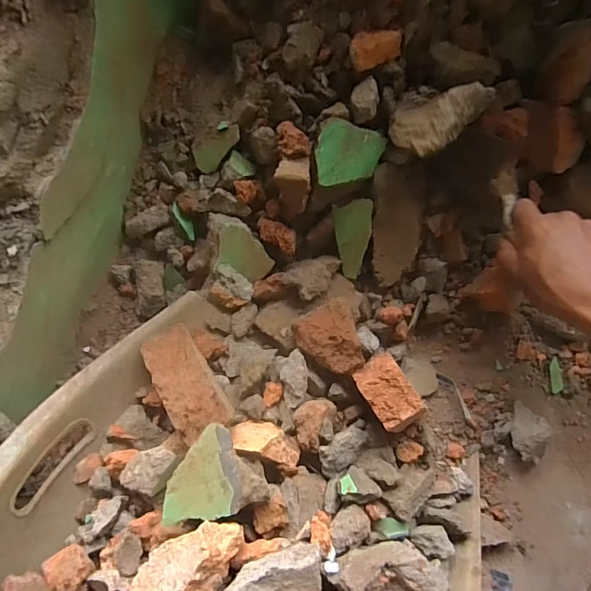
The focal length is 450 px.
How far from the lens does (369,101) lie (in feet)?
1.40

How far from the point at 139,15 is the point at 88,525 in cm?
46.4

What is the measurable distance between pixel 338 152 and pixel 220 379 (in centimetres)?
25.2

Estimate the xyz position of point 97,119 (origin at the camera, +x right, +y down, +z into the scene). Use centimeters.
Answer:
(-16.6, -14.6, 41.6)

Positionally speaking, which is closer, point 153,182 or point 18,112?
point 18,112

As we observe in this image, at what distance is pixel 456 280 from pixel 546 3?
29.7 centimetres

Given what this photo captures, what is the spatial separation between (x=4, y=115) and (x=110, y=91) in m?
0.09

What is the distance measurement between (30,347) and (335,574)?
337mm

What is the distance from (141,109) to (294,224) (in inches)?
7.20

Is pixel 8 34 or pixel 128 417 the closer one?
pixel 8 34

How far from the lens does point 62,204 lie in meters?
0.40

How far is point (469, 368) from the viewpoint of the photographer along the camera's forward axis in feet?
1.64

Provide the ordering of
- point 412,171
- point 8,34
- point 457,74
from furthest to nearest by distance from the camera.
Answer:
point 412,171
point 457,74
point 8,34

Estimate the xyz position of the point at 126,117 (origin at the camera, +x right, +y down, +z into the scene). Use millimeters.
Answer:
(-156, -163, 458)

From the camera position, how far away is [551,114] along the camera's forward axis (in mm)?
455

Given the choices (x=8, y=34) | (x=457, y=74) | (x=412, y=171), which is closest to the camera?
(x=8, y=34)

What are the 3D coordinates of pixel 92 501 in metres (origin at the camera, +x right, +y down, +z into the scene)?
(-0.192, 0.198, 0.422)

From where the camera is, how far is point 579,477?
46.9cm

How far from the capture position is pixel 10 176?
0.37m

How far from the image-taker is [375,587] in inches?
14.86

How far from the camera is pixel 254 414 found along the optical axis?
433 mm

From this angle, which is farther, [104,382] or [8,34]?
[104,382]

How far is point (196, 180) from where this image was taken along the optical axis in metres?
0.48
